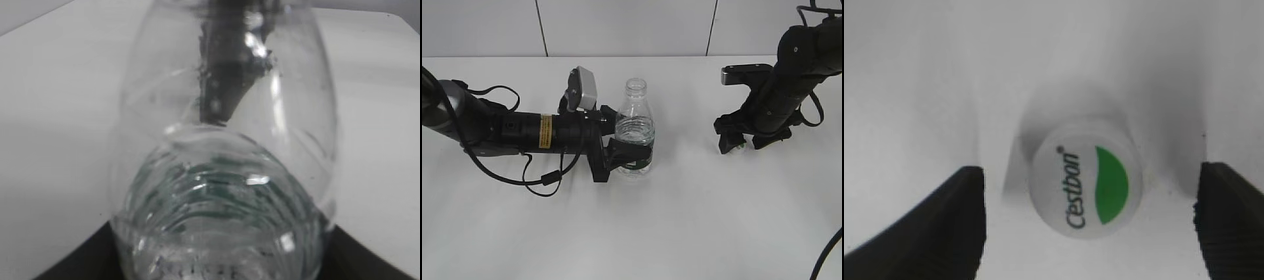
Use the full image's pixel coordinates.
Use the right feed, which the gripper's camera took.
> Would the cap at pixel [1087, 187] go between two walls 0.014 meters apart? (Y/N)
N
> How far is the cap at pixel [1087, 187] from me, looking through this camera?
In camera coordinates, the cap at pixel [1087, 187] has a depth of 10.9 centimeters.
